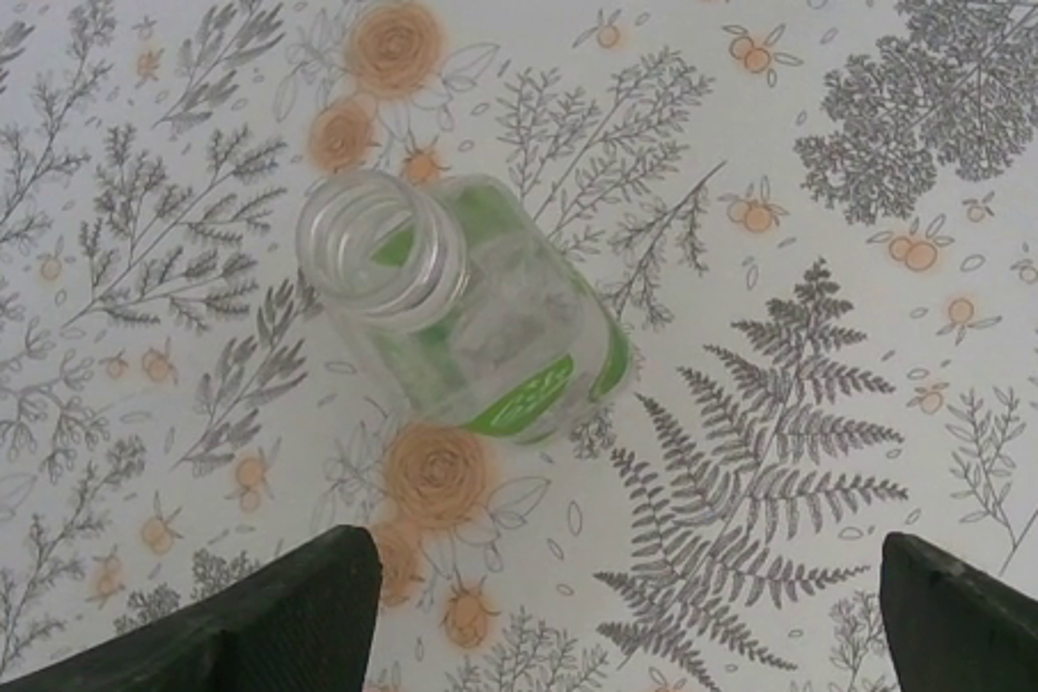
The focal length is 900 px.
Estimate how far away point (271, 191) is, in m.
0.365
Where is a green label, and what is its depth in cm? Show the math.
Location: (512, 415)
Opposite edges: (483, 435), (573, 367)
Size in pixels = √((573 - 483)² + (435 - 367)²) = 113 px
Actual size ≈ 3.3 cm
Distance from the camera = focal length × actual size / size in pixels = 900 × 3.3 / 113 = 26.3 cm
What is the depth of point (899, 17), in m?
0.329
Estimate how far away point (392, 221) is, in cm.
19.1
